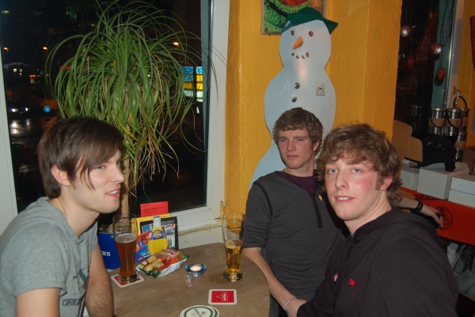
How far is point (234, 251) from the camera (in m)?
1.519
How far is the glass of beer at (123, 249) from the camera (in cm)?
153.1
